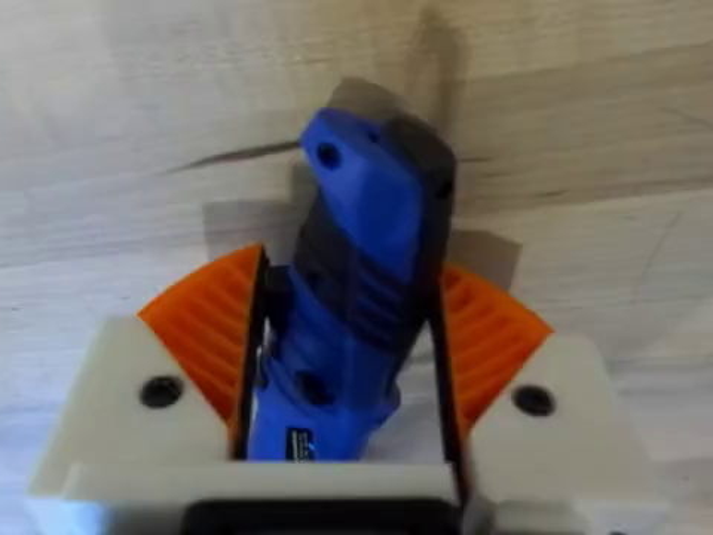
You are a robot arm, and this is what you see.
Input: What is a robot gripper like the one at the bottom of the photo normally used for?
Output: Grasping and holding objects
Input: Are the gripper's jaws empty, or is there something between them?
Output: Something is between them
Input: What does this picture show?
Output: A blue and black object, apparently a tool, sits between the white and orange jaws of a gripper above a light wood-grain surface.
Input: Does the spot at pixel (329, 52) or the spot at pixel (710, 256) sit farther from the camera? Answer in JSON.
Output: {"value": "spot at pixel (710, 256)"}
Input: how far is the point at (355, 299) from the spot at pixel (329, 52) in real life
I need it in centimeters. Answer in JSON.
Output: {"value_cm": 7.2}
